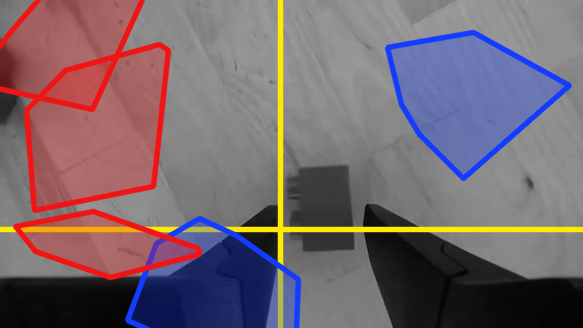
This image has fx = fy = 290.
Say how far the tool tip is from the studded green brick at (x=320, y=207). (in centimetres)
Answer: About 1.2 centimeters.
